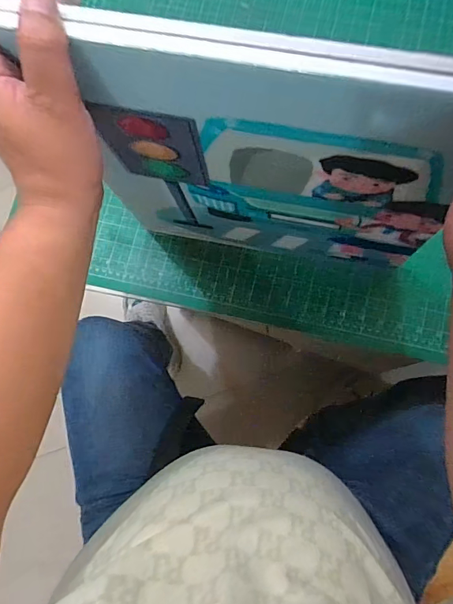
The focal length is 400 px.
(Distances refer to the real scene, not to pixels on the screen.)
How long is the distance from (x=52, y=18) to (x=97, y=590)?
0.335 meters

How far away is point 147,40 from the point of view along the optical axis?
0.252 metres

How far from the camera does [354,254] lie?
1.572 ft

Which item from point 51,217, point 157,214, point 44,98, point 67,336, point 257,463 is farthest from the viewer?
point 157,214

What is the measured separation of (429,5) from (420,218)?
446 mm

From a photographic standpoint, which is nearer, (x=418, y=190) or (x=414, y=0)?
(x=418, y=190)

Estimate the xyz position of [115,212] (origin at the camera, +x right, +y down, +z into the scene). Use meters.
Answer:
(-0.156, -0.126, 0.593)

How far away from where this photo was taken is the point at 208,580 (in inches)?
9.61

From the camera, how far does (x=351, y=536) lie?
307 mm

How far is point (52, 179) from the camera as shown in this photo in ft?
0.911

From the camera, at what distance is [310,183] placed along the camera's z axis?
347 millimetres

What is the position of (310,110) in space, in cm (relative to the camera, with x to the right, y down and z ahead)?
(5.3, -11.9, 25.7)

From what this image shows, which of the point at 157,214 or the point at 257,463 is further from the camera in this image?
the point at 157,214

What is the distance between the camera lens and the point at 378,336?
51.6cm

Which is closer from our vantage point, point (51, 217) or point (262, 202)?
point (51, 217)

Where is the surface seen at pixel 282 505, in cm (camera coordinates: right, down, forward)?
(4.7, 17.0, 31.3)

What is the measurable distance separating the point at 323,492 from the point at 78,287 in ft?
0.908

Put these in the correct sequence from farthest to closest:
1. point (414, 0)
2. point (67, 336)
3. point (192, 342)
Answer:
point (192, 342) → point (414, 0) → point (67, 336)

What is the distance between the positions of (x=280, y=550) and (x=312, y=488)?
7.7cm

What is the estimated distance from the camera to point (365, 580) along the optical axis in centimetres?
28.2

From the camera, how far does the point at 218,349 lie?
43.48 inches

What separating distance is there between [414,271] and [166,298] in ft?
1.088

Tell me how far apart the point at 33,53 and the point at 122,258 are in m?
0.340
